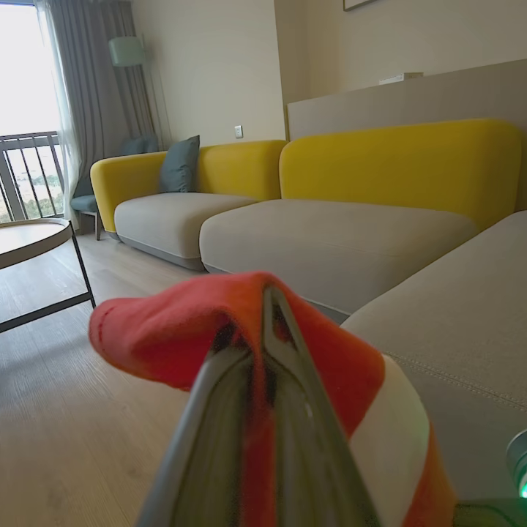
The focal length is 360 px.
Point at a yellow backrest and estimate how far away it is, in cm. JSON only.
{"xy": [435, 165], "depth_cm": 138.9}
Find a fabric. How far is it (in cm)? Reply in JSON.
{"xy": [380, 427], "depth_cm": 11.6}
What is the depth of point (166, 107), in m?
3.354
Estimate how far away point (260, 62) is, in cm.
238.6
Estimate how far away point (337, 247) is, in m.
1.143
